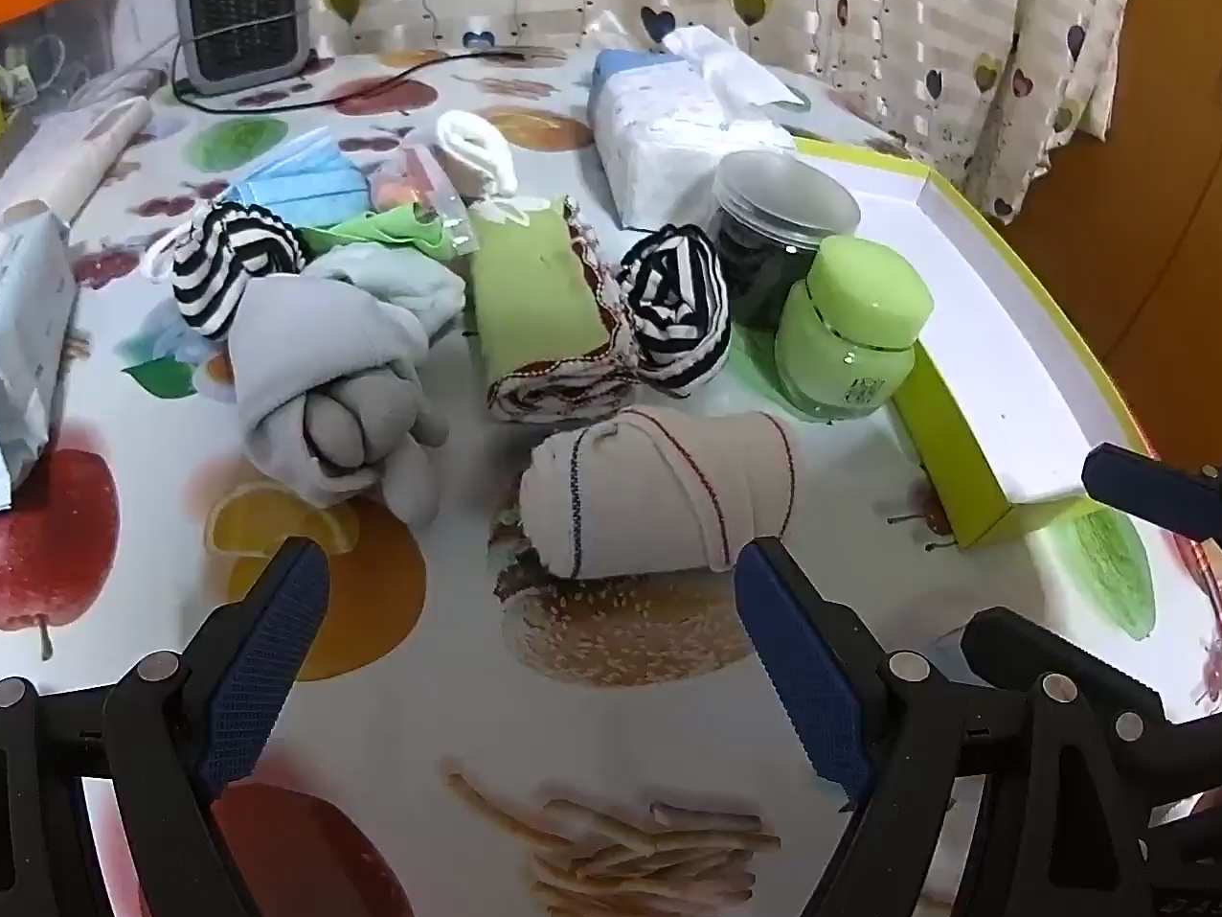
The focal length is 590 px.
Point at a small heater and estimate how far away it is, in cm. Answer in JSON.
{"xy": [244, 7], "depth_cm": 38.6}
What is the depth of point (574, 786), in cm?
13.0
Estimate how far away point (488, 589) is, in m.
0.169
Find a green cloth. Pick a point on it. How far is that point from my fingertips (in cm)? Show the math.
Where the fingertips would meet: pixel (527, 537), depth ≈ 13.1 cm
Green cloth: pixel (537, 309), depth ≈ 20.4 cm
Forward = object depth - fingertip depth = 20.4 - 13.1 = 7.3 cm
Right of the fingertips ≈ 0.4 cm
Down from the fingertips ≈ -6.0 cm
Distance = √(forward² + right² + down²) = √(7.3² + 0.4² + (-6.0)²) = 9.5 cm
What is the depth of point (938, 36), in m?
0.612
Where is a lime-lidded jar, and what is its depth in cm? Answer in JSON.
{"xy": [856, 314], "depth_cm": 18.4}
